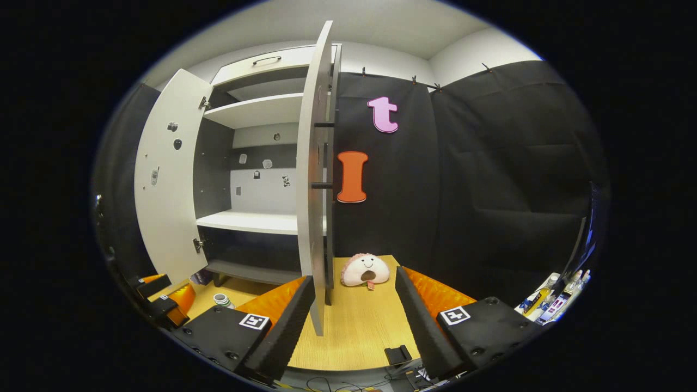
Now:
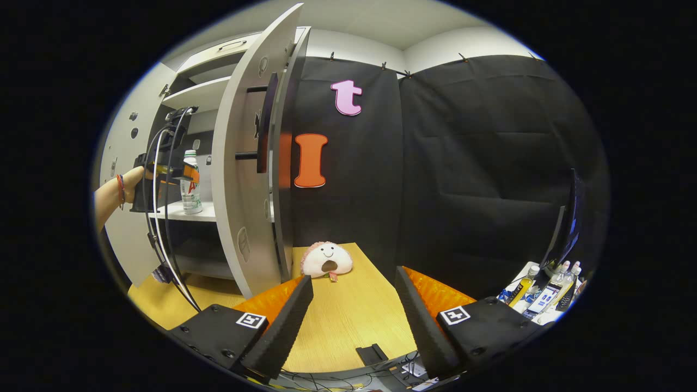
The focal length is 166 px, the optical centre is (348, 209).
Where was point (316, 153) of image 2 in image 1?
[357, 170]
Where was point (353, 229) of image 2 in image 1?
[392, 242]
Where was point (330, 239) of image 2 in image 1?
[370, 251]
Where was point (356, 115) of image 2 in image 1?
[393, 132]
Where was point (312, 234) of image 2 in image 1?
[354, 246]
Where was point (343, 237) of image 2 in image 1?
[383, 249]
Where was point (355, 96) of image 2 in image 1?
[391, 112]
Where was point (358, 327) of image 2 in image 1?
[389, 330]
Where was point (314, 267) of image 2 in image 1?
[354, 276]
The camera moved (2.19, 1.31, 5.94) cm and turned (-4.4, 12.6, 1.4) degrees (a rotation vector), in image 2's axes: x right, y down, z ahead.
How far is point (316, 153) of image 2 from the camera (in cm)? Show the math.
Same point in image 1: (357, 170)
Lens distortion: too large to triangulate
Depth by eye ≈ 69.8 cm
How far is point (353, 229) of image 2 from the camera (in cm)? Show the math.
Same point in image 1: (392, 242)
Lens distortion: small
Without the rotation = (392, 242) rotated by (4.4, -12.6, -1.4) degrees = (355, 227)
Disparity in x = 355 − 353 = 2 px, too small to triangulate
Depth by eye ≈ 86.4 cm
